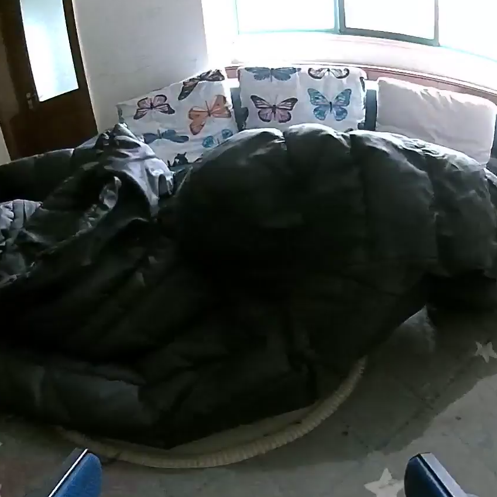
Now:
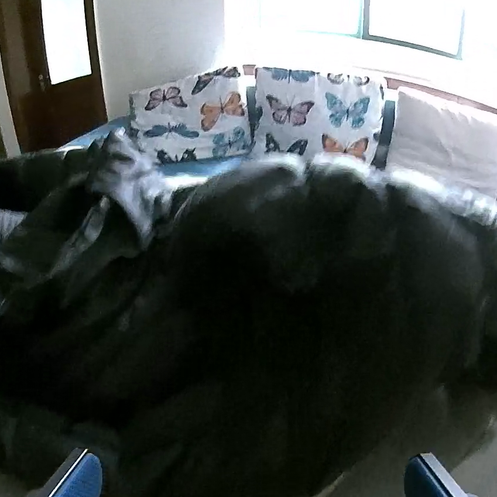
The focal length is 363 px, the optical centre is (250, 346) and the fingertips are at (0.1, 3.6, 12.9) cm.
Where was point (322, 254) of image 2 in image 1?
[301, 195]
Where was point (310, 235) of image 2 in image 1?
[290, 179]
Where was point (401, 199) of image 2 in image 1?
[361, 143]
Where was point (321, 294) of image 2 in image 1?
[304, 233]
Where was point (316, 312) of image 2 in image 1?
[301, 251]
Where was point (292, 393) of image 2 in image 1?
[286, 316]
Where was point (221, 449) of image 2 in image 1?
[228, 375]
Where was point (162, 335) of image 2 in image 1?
[171, 285]
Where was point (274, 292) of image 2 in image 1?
[265, 231]
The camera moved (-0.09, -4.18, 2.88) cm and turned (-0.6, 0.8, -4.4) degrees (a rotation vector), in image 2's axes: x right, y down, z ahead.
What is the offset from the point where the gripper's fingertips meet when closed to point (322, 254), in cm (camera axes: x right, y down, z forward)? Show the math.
Match in image 1: (301, 195)
Lens distortion: too large to triangulate
Depth by eye ≈ 15.5 cm
Right of the camera ≈ 3.2 cm
Down from the camera ≈ -4.1 cm
Offset = (right, down, depth) - fingertips = (3.2, -4.1, 15.5) - (0.1, 3.6, 12.9) = (3.1, -7.7, 2.6) cm
Is that point where the fingertips would close? no
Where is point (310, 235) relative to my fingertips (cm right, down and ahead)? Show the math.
Match in image 1: (290, 179)
Lens distortion: too large to triangulate
Depth by eye ≈ 15.5 cm
Right of the camera ≈ 2.7 cm
Down from the camera ≈ -5.0 cm
Offset = (right, down, depth) - fingertips = (2.7, -5.0, 15.5) - (0.1, 3.6, 12.9) = (2.6, -8.6, 2.6) cm
Is that point where the fingertips would close? no
